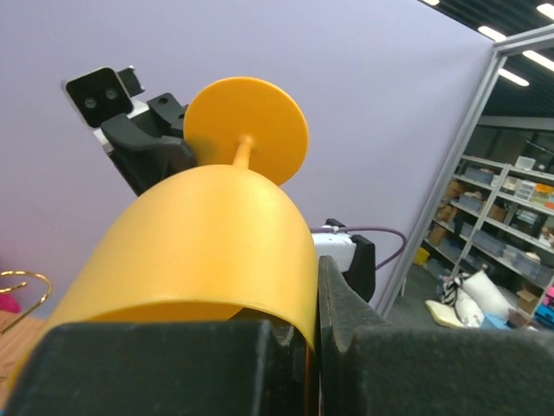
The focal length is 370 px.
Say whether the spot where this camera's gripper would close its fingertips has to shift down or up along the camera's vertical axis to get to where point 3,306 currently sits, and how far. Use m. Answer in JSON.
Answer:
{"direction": "down", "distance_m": 0.189}

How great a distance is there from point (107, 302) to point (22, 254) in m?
0.958

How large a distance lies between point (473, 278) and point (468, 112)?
4.081 metres

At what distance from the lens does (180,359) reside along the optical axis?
3.3 cm

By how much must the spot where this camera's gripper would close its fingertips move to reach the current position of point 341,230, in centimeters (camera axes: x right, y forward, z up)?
(8.4, 41.1, -1.3)

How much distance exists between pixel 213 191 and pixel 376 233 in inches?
33.20

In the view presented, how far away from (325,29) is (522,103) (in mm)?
5117

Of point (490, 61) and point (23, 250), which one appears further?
point (23, 250)

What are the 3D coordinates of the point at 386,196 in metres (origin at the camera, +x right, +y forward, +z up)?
(0.266, 0.887, 0.028)

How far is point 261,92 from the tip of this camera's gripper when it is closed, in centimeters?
11.4

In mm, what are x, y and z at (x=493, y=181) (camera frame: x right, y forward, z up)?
(3025, 4926, 370)

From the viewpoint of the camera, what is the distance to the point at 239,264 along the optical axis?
92 millimetres

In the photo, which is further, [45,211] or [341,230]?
[45,211]

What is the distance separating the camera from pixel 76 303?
87 mm

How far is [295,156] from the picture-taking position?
0.767ft

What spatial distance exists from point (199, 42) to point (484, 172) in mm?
5539

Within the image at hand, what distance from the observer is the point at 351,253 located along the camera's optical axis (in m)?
0.529

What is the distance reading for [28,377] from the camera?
3.3cm

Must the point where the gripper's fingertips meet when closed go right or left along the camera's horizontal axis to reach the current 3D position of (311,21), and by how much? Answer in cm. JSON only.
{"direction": "right", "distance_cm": 5.9}

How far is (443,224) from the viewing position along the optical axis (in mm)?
5793

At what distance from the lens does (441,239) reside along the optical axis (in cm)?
582.7

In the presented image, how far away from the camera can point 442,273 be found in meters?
5.048

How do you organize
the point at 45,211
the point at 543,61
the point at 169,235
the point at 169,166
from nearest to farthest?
1. the point at 169,235
2. the point at 169,166
3. the point at 45,211
4. the point at 543,61

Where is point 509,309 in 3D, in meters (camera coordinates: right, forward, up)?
(2.501, 3.761, -1.097)

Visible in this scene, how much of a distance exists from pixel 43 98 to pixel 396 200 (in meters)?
0.793

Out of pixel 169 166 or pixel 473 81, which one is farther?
pixel 473 81

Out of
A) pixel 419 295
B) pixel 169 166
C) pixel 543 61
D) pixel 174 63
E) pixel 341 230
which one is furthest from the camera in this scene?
pixel 419 295
